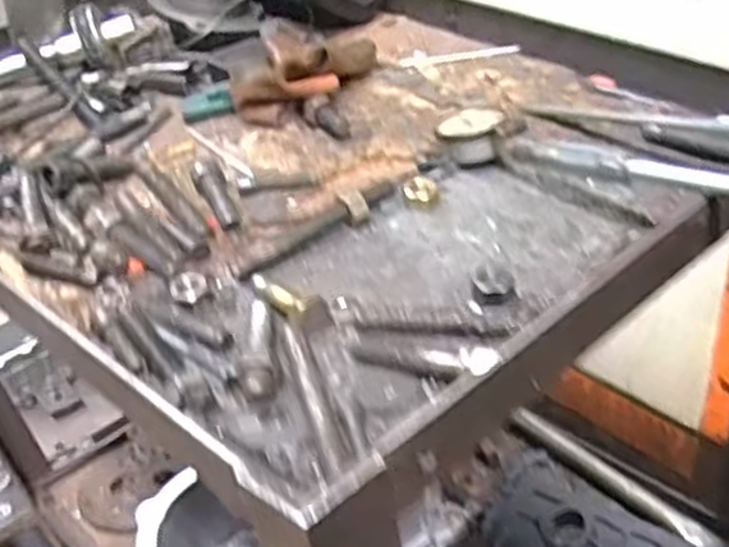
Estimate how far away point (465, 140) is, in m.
0.65
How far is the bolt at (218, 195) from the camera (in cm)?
63.1
